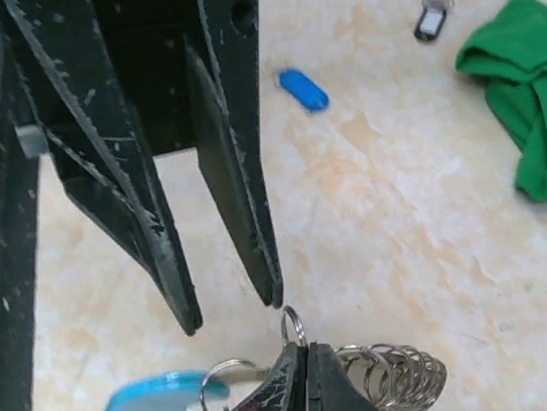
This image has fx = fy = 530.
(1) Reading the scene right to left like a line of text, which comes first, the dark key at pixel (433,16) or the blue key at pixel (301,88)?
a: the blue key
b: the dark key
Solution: b
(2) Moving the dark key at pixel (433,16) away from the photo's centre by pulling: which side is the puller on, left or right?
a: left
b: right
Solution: b
